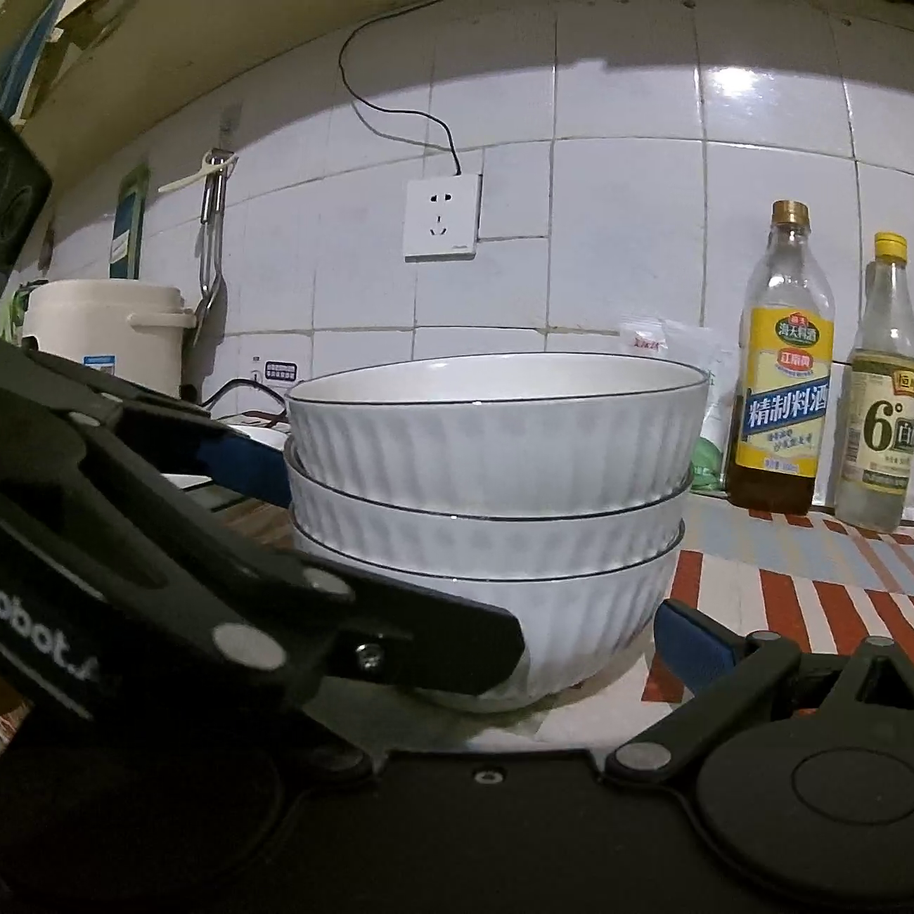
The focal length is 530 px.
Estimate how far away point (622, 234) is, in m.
0.444
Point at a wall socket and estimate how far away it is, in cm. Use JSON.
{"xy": [442, 207], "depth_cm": 50.5}
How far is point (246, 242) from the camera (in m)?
0.639
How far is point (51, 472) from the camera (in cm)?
5.2
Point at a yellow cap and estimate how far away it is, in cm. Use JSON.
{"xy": [887, 245], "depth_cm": 30.3}
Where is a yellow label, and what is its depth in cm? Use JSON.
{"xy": [789, 341], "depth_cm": 34.9}
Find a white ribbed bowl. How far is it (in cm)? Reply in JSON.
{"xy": [524, 433], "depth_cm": 9.0}
